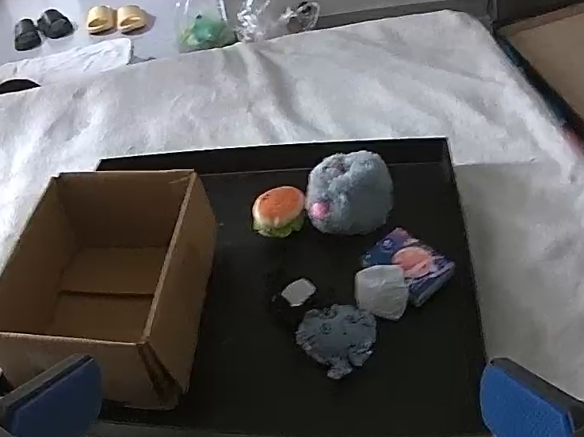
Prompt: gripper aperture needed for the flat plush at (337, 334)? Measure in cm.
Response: 5.6 cm

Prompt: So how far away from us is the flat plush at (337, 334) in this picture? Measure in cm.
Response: 44.2 cm

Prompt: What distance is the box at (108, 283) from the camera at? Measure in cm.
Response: 51.3 cm

